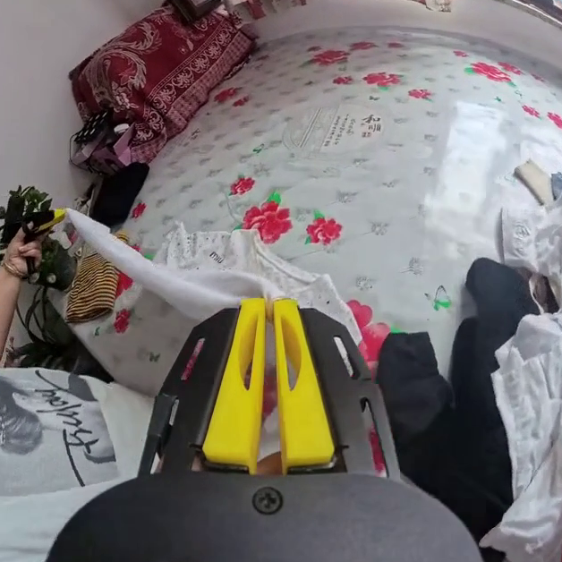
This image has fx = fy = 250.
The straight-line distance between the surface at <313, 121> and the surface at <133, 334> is eight hundred twenty-seven millimetres.
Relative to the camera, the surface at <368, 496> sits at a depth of forty millimetres.
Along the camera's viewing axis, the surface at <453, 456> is two hundred thirty-six millimetres out.
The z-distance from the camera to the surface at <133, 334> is five hundred ninety-nine millimetres.
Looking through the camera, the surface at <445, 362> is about three hundred fifty-nine millimetres away.
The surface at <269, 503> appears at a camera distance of forty-one millimetres.
